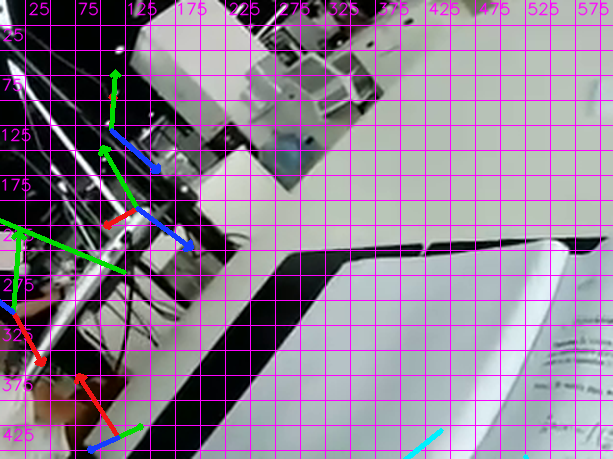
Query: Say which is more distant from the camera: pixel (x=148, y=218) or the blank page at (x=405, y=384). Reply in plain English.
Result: Checking pixel (x=148, y=218) against the blank page at (x=405, y=384), the farther from the camera turns out to be pixel (x=148, y=218).
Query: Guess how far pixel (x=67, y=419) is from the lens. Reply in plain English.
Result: The picture puts pixel (x=67, y=419) at a depth of 120 cm.
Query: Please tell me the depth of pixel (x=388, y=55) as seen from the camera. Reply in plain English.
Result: The scene depth at pixel (x=388, y=55) is 254 cm.
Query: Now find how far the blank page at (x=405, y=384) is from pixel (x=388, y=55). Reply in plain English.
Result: The estimated distance from the blank page at (x=405, y=384) to pixel (x=388, y=55) is 273 cm.
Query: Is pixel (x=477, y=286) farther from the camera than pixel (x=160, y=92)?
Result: No
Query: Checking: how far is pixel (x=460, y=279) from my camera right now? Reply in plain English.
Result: The z-distance from the camera to pixel (x=460, y=279) is 19 cm.
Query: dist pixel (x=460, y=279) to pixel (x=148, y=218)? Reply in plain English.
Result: A string stretched from pixel (x=460, y=279) to pixel (x=148, y=218) would measure 40 cm.
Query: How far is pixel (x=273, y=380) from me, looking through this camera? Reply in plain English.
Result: Pixel (x=273, y=380) is at a depth of 24 cm.
